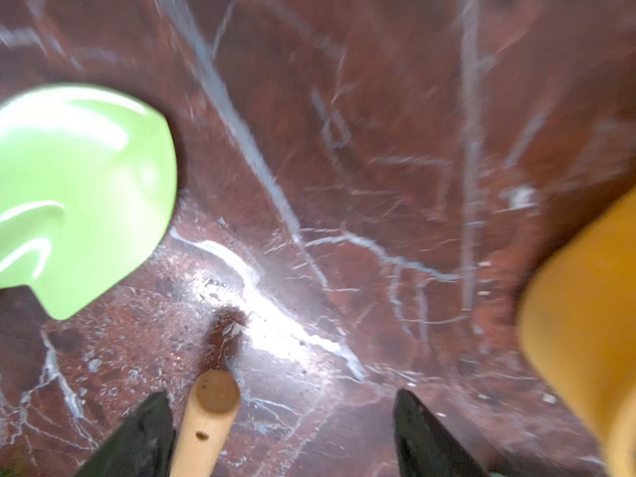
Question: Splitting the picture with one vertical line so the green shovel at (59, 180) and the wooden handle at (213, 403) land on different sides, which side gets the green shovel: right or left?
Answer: left

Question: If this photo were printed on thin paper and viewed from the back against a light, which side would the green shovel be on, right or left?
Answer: right

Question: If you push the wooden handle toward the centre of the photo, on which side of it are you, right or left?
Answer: left

